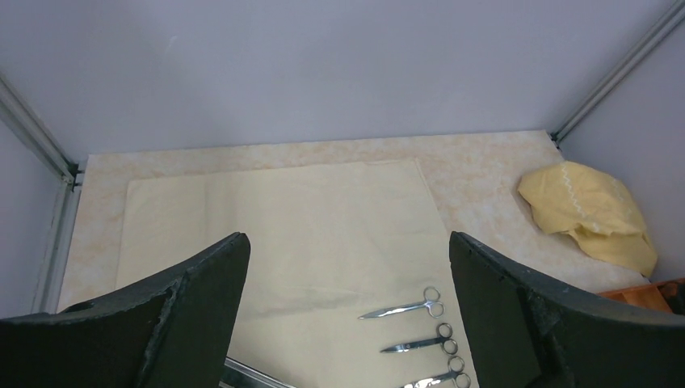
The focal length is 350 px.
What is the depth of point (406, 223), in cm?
71.7
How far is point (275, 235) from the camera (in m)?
0.652
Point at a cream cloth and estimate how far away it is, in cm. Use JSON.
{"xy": [341, 224], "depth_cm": 69.0}
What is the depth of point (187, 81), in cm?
59.8
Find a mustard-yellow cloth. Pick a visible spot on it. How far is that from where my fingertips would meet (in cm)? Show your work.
Where the fingertips would meet: pixel (348, 239), depth ~ 14.9 cm
Mustard-yellow cloth: pixel (581, 202), depth ~ 75.8 cm
Forward = object depth - fingertip depth = 75.8 - 14.9 = 60.9 cm
Right of the fingertips ~ 51.0 cm
Down from the fingertips ~ -0.1 cm
Distance = sqrt(forward**2 + right**2 + down**2) = sqrt(60.9**2 + 51.0**2 + (-0.1)**2) = 79.4 cm
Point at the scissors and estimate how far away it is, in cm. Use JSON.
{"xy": [436, 307], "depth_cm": 63.1}
